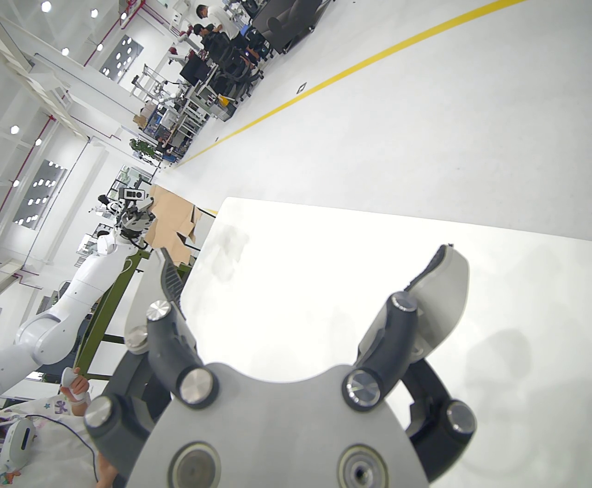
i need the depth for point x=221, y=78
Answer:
Point x=221, y=78 appears at a camera distance of 3.711 m.
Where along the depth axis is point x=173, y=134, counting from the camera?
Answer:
Seen from the camera, point x=173, y=134 lies at a depth of 4.737 m.
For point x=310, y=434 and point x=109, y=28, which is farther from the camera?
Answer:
In this photo, of point x=310, y=434 and point x=109, y=28, the more distant one is point x=109, y=28.
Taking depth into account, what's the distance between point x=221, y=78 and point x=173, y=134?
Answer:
The straight-line distance between point x=221, y=78 and point x=173, y=134 is 1.785 m.
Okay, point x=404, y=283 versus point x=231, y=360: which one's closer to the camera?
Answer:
Of point x=404, y=283 and point x=231, y=360, the shallower in depth is point x=404, y=283.
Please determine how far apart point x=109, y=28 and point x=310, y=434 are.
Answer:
The straight-line distance between point x=109, y=28 and point x=310, y=434 is 7.473 m.
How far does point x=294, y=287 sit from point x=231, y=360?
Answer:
In the real scene, point x=231, y=360 and point x=294, y=287 are separated by 0.223 m, point to point.
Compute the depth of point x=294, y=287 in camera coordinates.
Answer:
The distance from the camera to point x=294, y=287 is 0.405 m.
